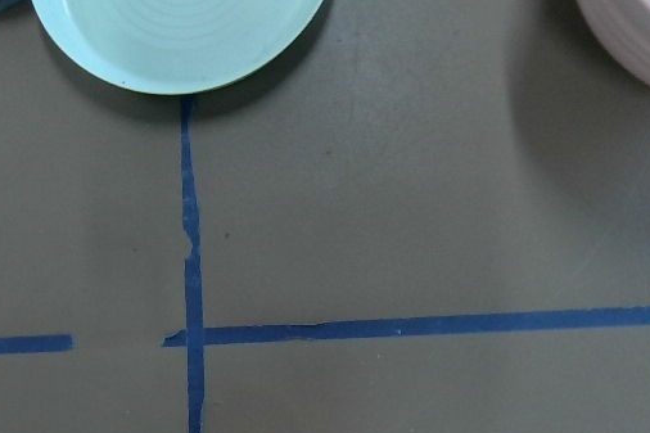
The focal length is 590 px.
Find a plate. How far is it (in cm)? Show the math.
Location: (147, 35)
Edges: (50, 36), (296, 36)
Apparent size = 296 - 50 = 246 px
Actual size ≈ 14.3 cm
Distance from the camera = focal length · actual size / apparent size = 590 · 14.3 / 246 = 34.3 cm
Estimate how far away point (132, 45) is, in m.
0.355
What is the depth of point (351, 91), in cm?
34.3
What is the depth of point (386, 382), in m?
0.325
